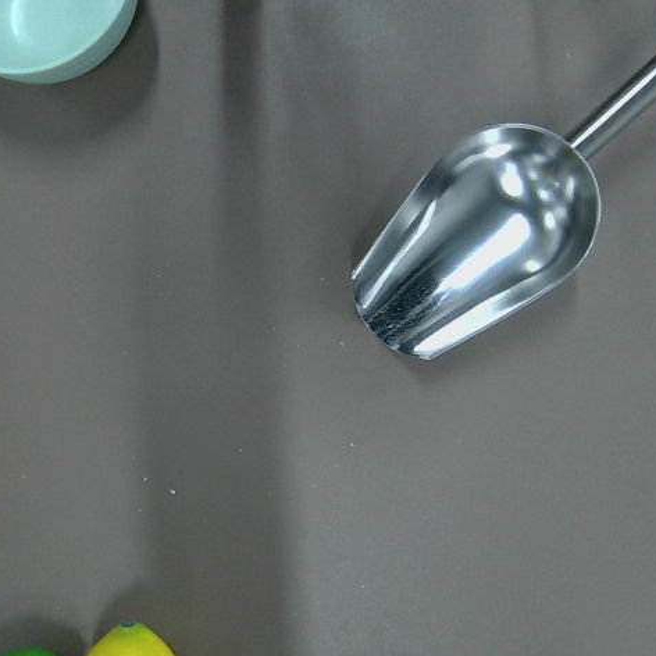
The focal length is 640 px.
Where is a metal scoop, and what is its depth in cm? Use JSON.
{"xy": [499, 223], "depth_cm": 37.6}
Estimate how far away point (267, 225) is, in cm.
41.2
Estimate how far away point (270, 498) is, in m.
0.41
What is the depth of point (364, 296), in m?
0.39
